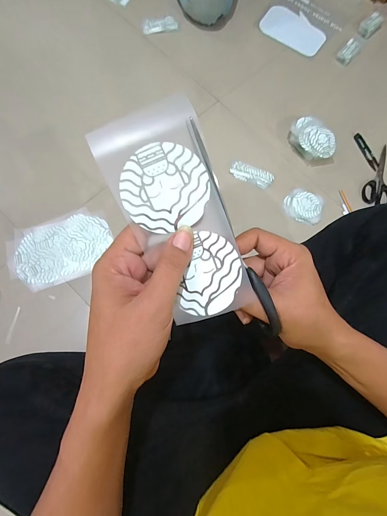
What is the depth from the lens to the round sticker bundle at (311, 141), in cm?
70.8
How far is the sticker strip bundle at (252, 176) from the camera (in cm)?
68.1
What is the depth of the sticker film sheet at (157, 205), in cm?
20.8
